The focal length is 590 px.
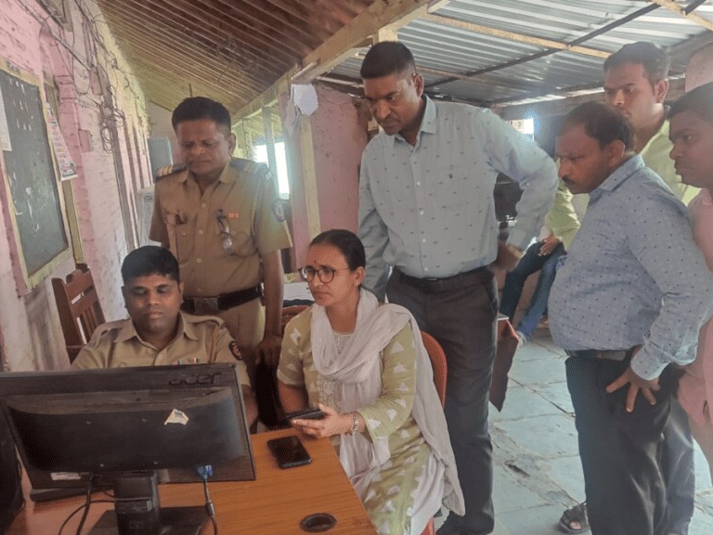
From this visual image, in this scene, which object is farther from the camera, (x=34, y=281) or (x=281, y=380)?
(x=34, y=281)

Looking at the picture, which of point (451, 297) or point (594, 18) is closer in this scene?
point (451, 297)

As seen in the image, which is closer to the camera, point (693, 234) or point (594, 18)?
point (693, 234)

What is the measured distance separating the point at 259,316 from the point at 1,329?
97 cm

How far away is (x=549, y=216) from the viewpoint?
9.07 feet

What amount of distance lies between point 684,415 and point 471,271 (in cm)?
91

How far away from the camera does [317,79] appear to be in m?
7.72

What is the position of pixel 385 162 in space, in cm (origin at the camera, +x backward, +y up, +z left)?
(-235, 42, -12)

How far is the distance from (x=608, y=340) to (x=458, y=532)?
3.74 ft

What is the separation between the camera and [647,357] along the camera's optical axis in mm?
1569

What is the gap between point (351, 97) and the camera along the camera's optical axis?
8.13m

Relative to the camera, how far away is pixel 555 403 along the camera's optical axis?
377 cm

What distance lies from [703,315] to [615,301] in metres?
0.23

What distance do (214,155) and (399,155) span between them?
756mm

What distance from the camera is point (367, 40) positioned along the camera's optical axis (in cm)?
410

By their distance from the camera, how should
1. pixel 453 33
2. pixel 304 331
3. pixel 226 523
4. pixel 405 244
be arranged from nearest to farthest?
pixel 226 523 → pixel 304 331 → pixel 405 244 → pixel 453 33

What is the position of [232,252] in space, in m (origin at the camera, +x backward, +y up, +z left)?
(-2.49, 0.06, 0.52)

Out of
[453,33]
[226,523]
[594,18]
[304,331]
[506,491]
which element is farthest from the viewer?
[453,33]

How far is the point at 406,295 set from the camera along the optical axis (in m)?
2.36

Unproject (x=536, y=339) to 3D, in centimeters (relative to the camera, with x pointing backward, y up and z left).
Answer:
(-508, -62, -155)

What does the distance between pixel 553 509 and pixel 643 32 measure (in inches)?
134

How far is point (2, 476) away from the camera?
4.20 ft

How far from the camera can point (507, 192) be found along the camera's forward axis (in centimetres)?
389
